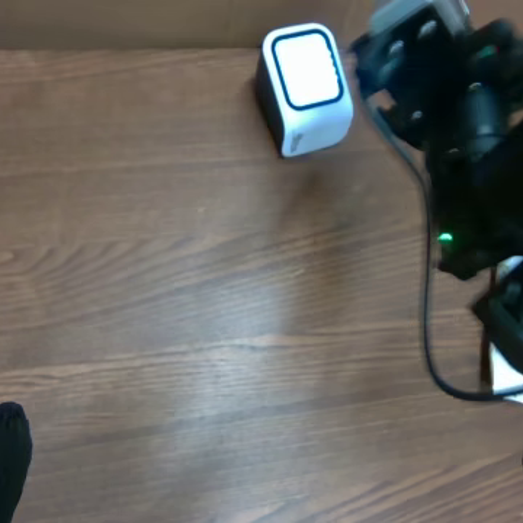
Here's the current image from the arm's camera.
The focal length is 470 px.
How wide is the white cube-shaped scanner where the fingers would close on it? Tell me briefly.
I'd put it at 10.1 cm.

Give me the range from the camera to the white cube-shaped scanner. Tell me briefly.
Depth: 52.6 cm.

